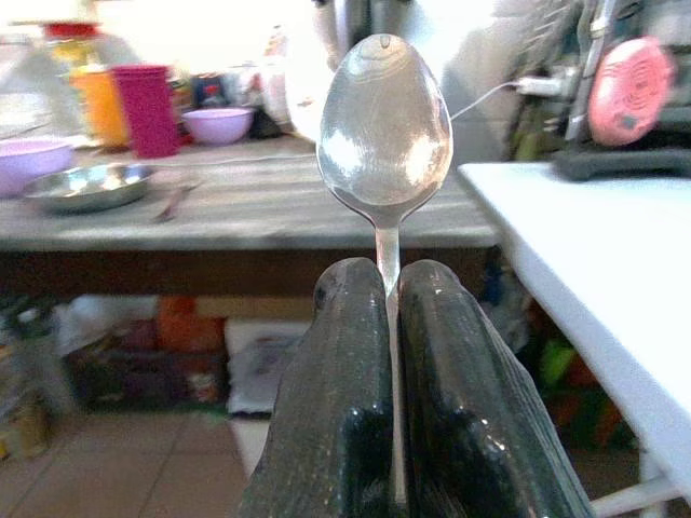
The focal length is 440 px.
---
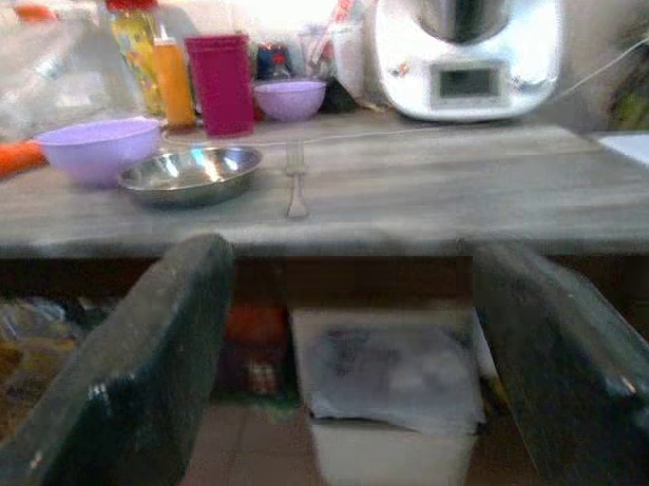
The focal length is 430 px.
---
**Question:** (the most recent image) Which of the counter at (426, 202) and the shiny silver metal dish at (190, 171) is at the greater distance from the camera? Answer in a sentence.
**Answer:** Comparing how far the counter at (426, 202) and the shiny silver metal dish at (190, 171) are from the camera, the farther is the shiny silver metal dish.

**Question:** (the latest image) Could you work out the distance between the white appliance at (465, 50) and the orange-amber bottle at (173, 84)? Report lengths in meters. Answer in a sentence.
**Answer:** The segment joining the white appliance at (465, 50) and the orange-amber bottle at (173, 84) has a length of 0.480 m.

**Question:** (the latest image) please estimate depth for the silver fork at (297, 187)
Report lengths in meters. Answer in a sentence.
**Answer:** The silver fork at (297, 187) sits 0.455 m from the camera.

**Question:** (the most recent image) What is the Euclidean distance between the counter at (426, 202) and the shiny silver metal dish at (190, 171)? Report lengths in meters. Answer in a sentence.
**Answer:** The direct distance between the counter at (426, 202) and the shiny silver metal dish at (190, 171) works out to 0.262 m.

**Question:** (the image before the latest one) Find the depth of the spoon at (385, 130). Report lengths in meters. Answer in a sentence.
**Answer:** The distance from the camera to the spoon at (385, 130) is 0.122 m.

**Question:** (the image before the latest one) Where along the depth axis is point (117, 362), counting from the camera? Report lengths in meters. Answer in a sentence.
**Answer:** The camera is separated from point (117, 362) by 1.083 m.

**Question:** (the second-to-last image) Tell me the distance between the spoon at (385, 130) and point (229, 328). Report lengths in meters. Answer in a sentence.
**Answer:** distance from the spoon at (385, 130) to point (229, 328) is roughly 0.947 m

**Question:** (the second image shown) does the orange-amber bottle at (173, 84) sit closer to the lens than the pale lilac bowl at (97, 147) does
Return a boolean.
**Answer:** False

